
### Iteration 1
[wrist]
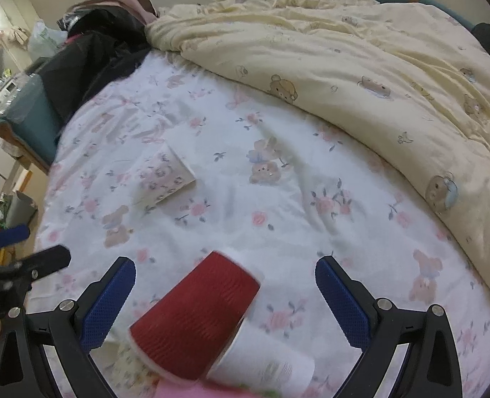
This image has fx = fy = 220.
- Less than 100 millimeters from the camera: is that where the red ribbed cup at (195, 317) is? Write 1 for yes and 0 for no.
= 0

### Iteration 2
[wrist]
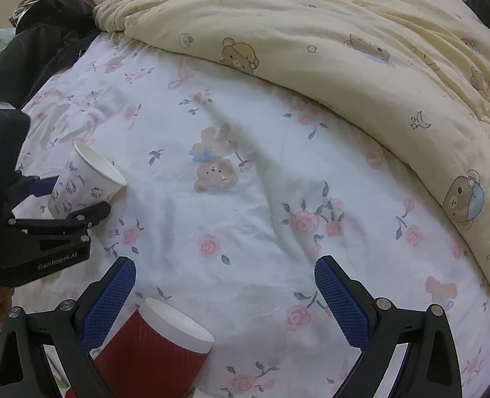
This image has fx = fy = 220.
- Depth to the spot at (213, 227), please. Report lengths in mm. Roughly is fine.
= 191
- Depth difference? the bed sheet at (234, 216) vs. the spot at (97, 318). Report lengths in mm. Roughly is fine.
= 130
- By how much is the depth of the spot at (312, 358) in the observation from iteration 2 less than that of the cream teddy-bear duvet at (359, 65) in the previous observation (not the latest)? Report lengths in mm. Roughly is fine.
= 145
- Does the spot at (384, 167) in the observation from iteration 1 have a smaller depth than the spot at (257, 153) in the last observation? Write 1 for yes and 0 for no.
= 0

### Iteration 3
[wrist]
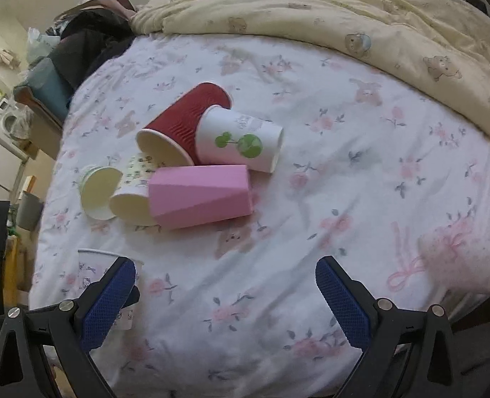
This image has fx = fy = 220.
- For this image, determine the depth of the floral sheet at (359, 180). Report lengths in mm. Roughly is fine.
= 211
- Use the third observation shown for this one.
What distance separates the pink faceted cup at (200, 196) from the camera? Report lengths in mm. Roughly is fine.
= 196

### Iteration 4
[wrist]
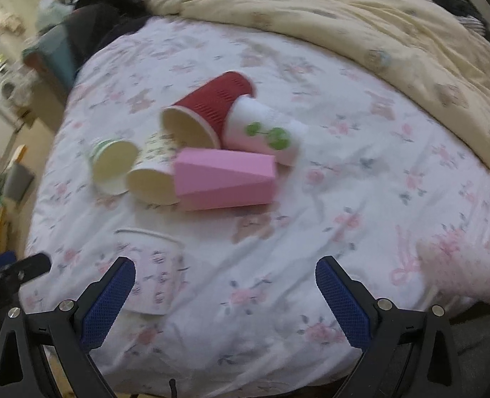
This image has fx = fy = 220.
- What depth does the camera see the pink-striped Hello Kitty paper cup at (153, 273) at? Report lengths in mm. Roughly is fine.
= 167
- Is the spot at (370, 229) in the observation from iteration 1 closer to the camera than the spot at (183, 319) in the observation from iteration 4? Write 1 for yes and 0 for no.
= 0
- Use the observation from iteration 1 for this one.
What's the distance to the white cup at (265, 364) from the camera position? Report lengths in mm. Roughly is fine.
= 139

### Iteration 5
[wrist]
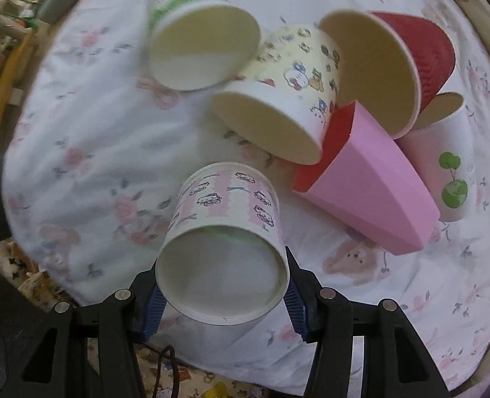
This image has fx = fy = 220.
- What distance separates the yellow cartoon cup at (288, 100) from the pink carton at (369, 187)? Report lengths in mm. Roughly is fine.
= 56
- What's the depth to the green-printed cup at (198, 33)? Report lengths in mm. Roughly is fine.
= 94
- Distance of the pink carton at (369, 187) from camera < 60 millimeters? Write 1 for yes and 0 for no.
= 0
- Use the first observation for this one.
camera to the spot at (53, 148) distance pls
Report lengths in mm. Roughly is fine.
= 392
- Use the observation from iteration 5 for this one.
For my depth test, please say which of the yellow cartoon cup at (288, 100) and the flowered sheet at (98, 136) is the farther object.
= flowered sheet
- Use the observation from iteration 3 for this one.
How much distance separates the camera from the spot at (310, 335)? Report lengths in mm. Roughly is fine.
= 150
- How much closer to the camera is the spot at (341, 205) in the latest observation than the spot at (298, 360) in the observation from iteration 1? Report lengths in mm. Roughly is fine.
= 43
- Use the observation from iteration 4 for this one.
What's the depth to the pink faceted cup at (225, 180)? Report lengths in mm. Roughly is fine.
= 202
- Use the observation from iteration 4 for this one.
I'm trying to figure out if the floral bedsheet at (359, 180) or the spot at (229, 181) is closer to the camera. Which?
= spot at (229, 181)
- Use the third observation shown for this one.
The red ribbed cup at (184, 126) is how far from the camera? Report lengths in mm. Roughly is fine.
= 222
